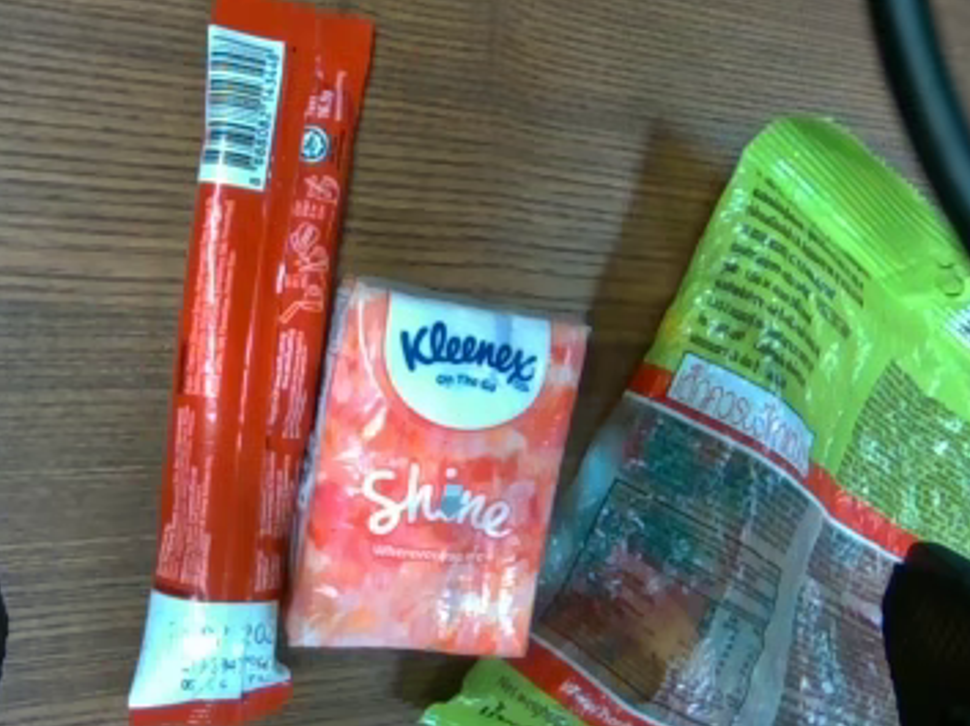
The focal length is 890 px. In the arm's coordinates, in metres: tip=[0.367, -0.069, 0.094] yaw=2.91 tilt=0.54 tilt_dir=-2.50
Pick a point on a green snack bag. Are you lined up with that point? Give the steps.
Green snack bag: pixel (804, 442)
Going straight down, the gripper lands at: (281, 419)
Gap right in the image ~ 0.128 m
Gap up in the image ~ -0.013 m
Image right, in the arm's axes = (cos(yaw), sin(yaw)) = (cos(2.91), sin(2.91)) = (-0.973, 0.230)
Image up, in the arm's axes = (-sin(yaw), cos(yaw)) = (-0.230, -0.973)
Move = gap right * image right + gap up * image up = 0.128 * (-0.973, 0.230) + (-0.013) * (-0.230, -0.973) = (-0.122, 0.042) m
Target = tip + move = (0.367, -0.069) + (-0.122, 0.042) = (0.245, -0.027) m
Length of the move = sqrt((-0.122)**2 + 0.042**2) = 0.129 m
Lined up (within 0.02 m)? 0.129 >= 0.02, so no
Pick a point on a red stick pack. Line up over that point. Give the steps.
Red stick pack: pixel (291, 53)
Going straight down, the gripper lands at: (281, 419)
Gap right in the image ~ 0.004 m
Gap up in the image ~ 0.076 m
Image right, in the arm's axes = (cos(yaw), sin(yaw)) = (cos(2.91), sin(2.91)) = (-0.973, 0.230)
Image up, in the arm's axes = (-sin(yaw), cos(yaw)) = (-0.230, -0.973)
Move = gap right * image right + gap up * image up = 0.004 * (-0.973, 0.230) + 0.076 * (-0.230, -0.973) = (-0.021, -0.073) m
Target = tip + move = (0.367, -0.069) + (-0.021, -0.073) = (0.346, -0.142) m
Length of the move = sqrt((-0.021)**2 + (-0.073)**2) = 0.076 m
Lined up to begin with (within 0.02 m)? 0.076 >= 0.02, so no
